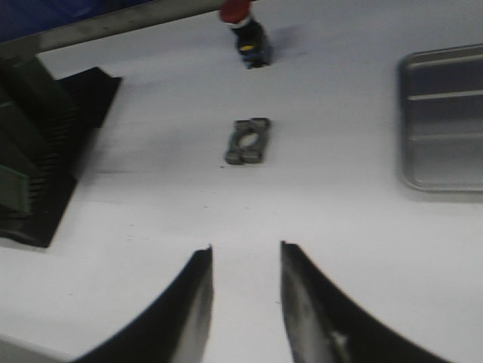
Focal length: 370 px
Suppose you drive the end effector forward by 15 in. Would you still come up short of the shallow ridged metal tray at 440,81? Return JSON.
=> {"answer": false}
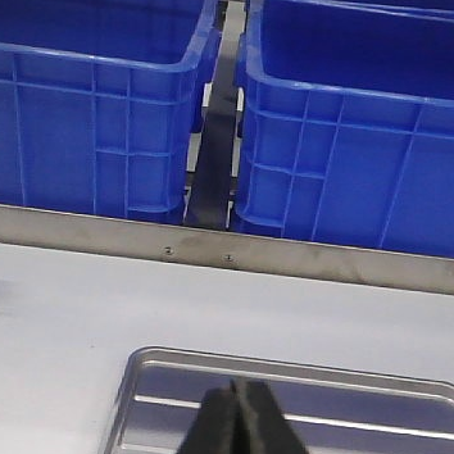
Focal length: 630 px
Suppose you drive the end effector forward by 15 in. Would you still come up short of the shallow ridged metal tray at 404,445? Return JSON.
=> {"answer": false}
